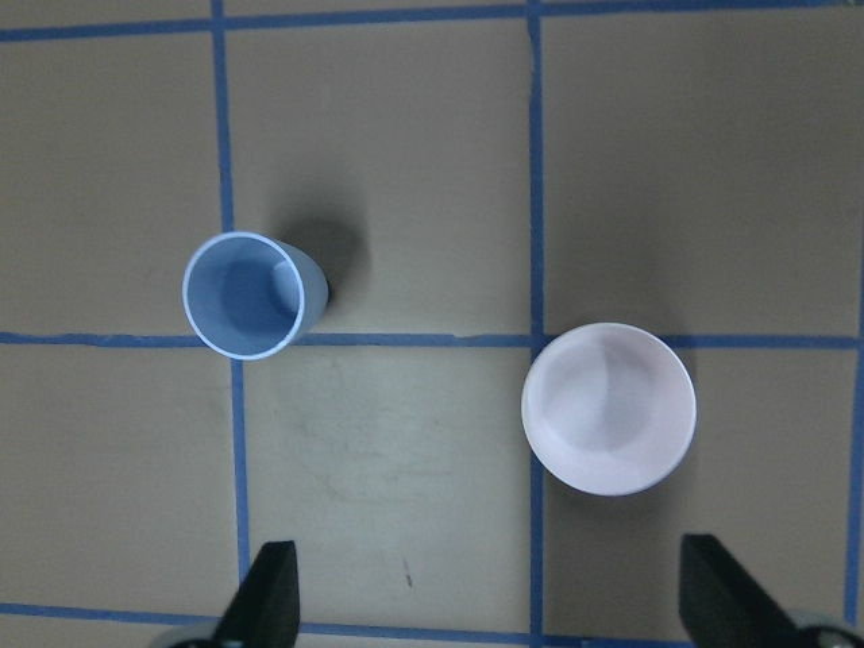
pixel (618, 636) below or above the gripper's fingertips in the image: below
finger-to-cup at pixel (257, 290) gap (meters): 0.36
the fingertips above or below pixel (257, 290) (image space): below
